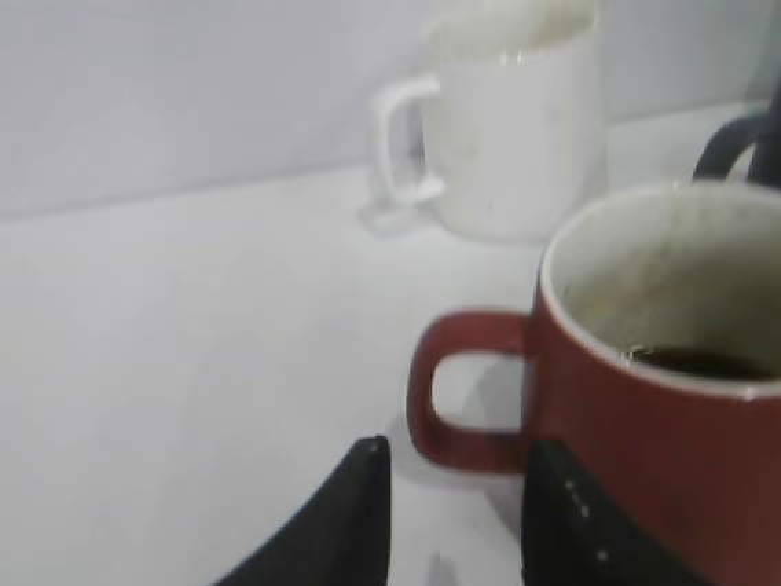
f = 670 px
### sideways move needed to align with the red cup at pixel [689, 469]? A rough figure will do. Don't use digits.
Right forty-seven millimetres

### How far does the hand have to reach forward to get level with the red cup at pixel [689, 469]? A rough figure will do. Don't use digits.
Fifteen millimetres

